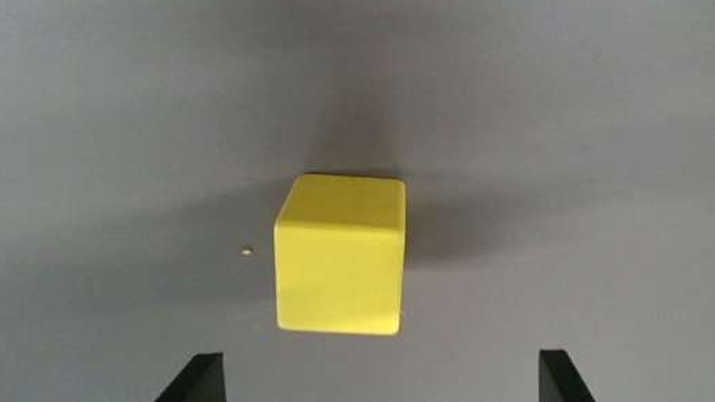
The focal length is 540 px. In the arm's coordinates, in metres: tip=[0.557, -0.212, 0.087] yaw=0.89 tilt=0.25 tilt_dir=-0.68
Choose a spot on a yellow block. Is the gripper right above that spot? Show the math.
Yellow block: pixel (338, 232)
Going straight down, the gripper lands at: (388, 275)
Offset right in the image ≈ -0.018 m
Offset up in the image ≈ 0.019 m
Image right, in the arm's axes = (cos(yaw), sin(yaw)) = (cos(0.89), sin(0.89)) = (0.629, 0.777)
Image up, in the arm's axes = (-sin(yaw), cos(yaw)) = (-0.777, 0.629)
Move = offset right · image right + offset up · image up = -0.018 · (0.629, 0.777) + 0.019 · (-0.777, 0.629) = (-0.026, -0.002) m
Target = tip + move = (0.557, -0.212) + (-0.026, -0.002) = (0.531, -0.214) m
Length of the move = √((-0.026)² + (-0.002)²) = 0.026 m
Lined up (within 0.02 m)? 0.026 ≥ 0.02, so no
